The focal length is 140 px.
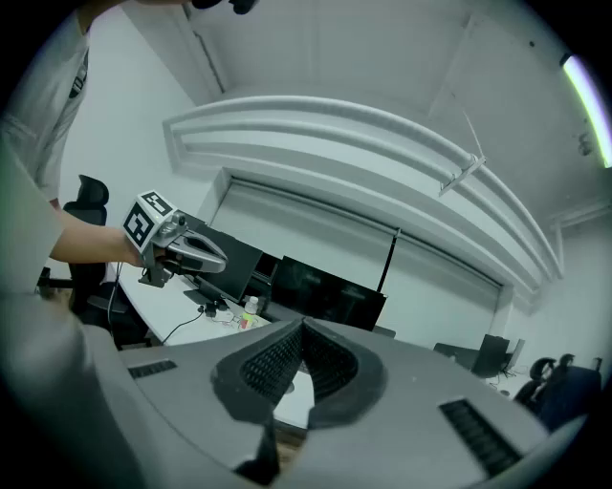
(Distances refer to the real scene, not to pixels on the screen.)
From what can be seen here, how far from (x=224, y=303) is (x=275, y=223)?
0.768 metres

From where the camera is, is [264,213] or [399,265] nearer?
[399,265]

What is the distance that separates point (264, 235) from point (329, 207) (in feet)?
2.029

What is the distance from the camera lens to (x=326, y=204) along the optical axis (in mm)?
1206

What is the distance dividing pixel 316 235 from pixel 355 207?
390mm

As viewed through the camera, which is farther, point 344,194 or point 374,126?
point 344,194

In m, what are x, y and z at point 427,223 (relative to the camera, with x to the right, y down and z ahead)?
(0.963, -0.188, 0.931)

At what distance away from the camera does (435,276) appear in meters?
1.046

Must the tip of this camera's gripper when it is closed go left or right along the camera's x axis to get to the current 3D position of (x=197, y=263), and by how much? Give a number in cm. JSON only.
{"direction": "left", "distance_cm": 17.5}

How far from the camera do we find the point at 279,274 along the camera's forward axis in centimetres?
77.7

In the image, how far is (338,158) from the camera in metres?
0.937

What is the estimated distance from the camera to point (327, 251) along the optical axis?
1183 mm

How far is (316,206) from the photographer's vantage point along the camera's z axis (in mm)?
1239

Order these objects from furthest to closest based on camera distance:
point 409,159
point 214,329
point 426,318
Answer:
1. point 426,318
2. point 409,159
3. point 214,329

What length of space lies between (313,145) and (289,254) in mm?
870

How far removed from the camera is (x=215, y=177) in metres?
1.167

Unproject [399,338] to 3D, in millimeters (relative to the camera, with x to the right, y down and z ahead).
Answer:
(815, 800, 1003)

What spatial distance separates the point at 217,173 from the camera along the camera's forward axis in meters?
1.172

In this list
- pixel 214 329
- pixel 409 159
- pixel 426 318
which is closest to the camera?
pixel 214 329

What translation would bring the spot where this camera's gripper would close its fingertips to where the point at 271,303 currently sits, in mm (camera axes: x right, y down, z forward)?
(-185, 263, 660)

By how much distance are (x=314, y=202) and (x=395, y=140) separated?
2.508 ft

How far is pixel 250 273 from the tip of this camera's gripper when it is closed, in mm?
712

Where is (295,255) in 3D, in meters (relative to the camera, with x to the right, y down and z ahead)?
(-0.088, 0.074, 1.204)

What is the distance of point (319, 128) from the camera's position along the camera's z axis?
2.484ft

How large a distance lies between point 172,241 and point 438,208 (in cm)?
147.8

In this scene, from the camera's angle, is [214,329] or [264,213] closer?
[214,329]

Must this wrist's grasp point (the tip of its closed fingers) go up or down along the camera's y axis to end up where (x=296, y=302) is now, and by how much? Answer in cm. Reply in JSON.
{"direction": "down", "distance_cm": 24.8}
